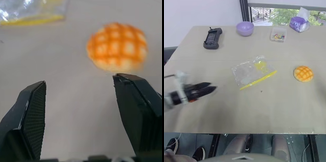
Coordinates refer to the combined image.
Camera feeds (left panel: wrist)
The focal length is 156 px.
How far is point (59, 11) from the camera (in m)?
0.36
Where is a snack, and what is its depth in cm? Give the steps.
Location: (116, 46)
Endpoints: (87, 42), (147, 53)
Span in pixels = √((147 − 87)² + (53 − 42)²) = 61 px
Physical span ≈ 9.5 cm
Depth = focal length × physical span ÷ span in pixels = 156 × 9.5 ÷ 61 = 24.3 cm
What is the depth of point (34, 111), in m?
0.07
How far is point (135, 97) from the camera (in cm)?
6.8
